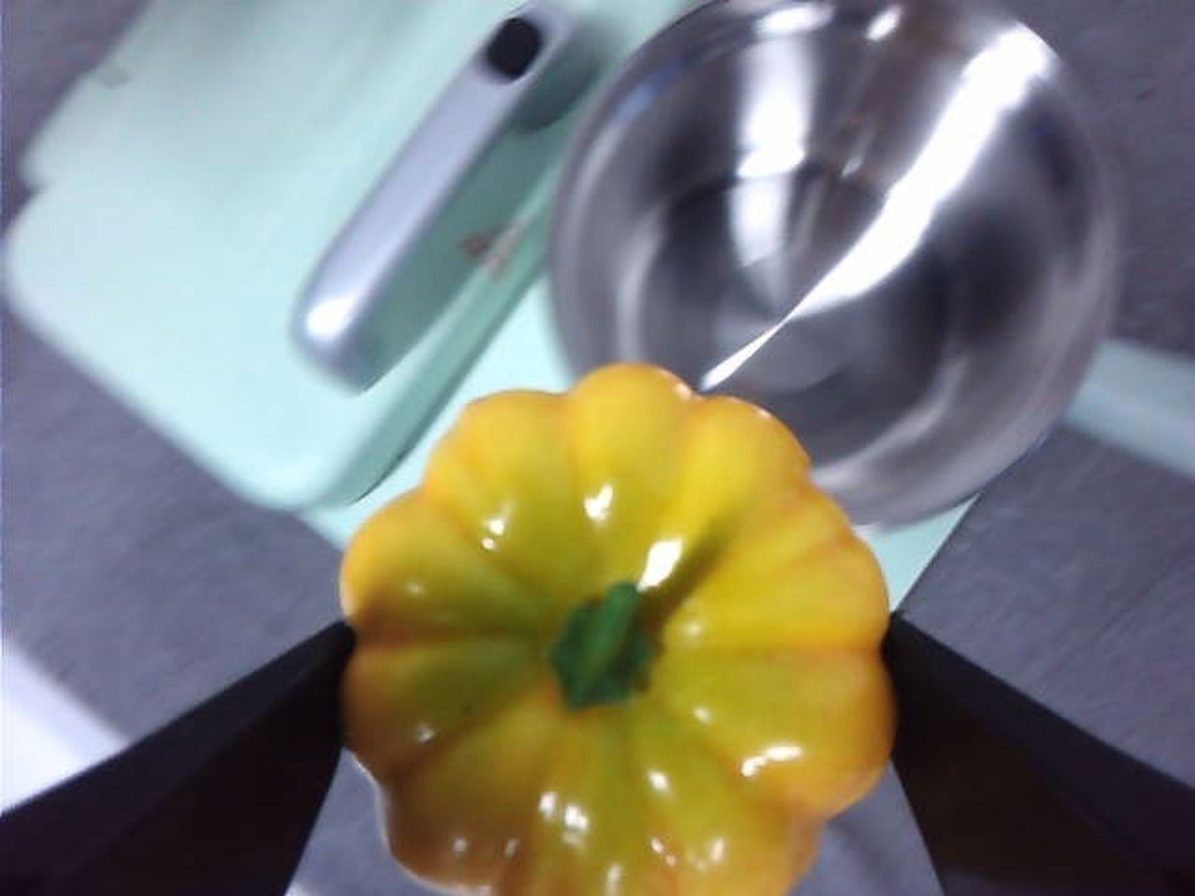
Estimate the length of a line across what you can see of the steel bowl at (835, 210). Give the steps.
True span ≈ 14.8 cm
Edges: (606, 91), (1092, 354)
Apparent span = √((1092 - 606)² + (354 - 91)²) = 553 px
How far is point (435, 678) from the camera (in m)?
0.099
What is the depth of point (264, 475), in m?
0.299
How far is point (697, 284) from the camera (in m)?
0.290
